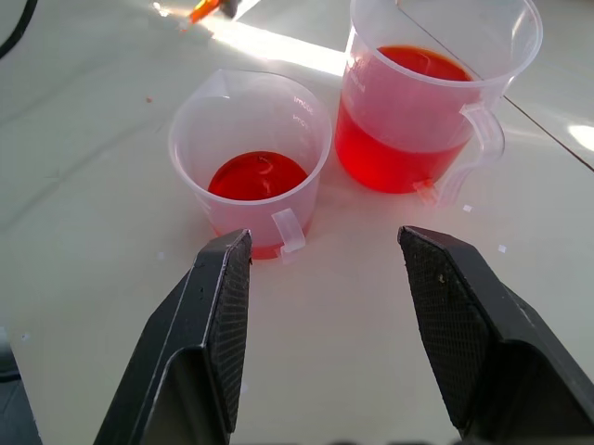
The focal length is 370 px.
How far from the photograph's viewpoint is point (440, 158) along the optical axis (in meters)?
0.21

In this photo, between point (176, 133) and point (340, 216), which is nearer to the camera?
point (176, 133)

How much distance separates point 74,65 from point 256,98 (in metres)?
0.20

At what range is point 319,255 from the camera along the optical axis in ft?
0.77

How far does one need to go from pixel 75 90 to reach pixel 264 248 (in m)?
0.21

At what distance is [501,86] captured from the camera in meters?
0.17

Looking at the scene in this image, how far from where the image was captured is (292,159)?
0.23 meters

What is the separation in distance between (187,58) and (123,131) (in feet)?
0.28

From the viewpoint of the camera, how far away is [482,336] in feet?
0.20

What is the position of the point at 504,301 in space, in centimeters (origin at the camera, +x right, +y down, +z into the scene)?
(3.7, 1.4, 6.2)

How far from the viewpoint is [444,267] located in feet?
0.24

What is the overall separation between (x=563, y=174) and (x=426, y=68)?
148mm

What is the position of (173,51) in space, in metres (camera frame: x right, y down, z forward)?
(-0.102, -0.144, 0.308)

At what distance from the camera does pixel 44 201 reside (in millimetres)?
247

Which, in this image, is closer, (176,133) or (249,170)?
(176,133)

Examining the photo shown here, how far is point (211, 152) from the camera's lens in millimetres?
215

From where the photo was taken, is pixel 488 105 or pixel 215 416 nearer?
pixel 215 416

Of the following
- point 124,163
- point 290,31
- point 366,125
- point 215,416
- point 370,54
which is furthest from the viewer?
point 290,31

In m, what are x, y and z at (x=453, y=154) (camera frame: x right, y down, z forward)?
(0.096, -0.040, 0.218)

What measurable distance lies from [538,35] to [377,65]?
0.259 feet

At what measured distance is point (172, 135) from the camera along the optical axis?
180 mm

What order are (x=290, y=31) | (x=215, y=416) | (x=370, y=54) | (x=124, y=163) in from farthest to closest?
(x=290, y=31) → (x=124, y=163) → (x=370, y=54) → (x=215, y=416)

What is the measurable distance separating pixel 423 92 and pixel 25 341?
0.842 ft
